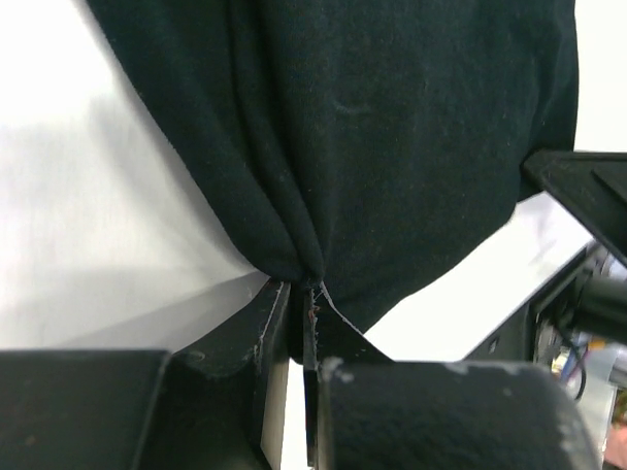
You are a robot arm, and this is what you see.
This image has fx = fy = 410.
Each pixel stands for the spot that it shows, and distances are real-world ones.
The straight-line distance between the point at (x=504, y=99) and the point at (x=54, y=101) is 20.1 centimeters.
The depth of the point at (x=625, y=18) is 34.8 centimeters.
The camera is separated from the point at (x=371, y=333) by 19.5 centimeters.
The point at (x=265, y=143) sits 13.0 centimeters from the camera.
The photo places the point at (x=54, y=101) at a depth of 9.5 centimeters.
